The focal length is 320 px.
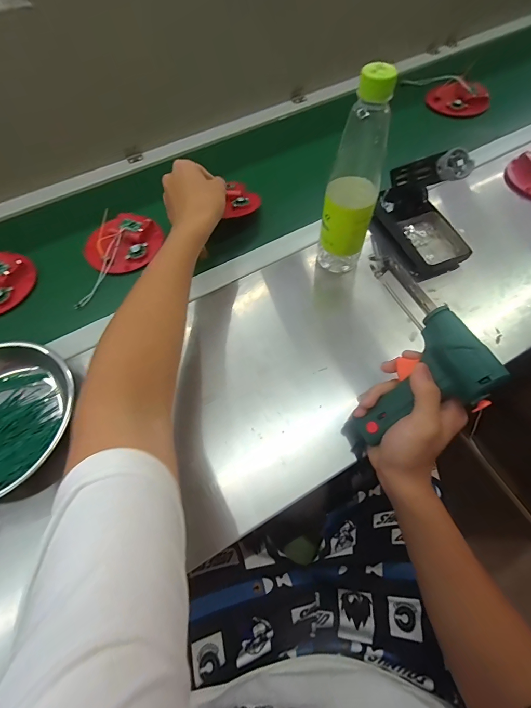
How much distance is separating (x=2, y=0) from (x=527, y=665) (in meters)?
0.965

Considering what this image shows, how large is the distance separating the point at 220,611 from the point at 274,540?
132 mm

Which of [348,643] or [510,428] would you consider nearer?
[348,643]

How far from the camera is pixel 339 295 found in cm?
56.3

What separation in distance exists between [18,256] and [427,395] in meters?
0.607

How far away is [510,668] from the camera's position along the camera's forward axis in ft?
0.947

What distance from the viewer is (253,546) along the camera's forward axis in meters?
0.474

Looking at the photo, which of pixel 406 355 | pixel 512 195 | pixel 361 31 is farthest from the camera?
pixel 361 31

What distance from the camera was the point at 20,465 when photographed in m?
0.359

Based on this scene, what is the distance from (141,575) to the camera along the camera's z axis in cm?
15.9

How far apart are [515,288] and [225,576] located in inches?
22.29

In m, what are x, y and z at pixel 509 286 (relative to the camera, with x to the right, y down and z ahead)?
(0.351, -0.097, 0.465)

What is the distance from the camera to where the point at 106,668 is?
12.7cm

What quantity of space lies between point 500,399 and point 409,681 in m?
0.752

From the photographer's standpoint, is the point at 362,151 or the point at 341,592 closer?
the point at 362,151

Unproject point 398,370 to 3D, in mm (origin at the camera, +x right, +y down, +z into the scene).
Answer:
(140, 18, 339)

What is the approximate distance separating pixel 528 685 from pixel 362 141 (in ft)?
1.748

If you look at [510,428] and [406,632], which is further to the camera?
[510,428]

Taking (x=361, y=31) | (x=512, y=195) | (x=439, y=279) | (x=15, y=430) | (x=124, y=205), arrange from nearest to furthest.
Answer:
(x=15, y=430) < (x=439, y=279) < (x=512, y=195) < (x=124, y=205) < (x=361, y=31)

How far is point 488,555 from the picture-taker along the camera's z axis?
2.845ft

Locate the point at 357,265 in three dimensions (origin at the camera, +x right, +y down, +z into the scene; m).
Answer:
(0.142, -0.136, 0.497)

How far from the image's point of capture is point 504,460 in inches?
38.12

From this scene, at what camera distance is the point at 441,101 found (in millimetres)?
697
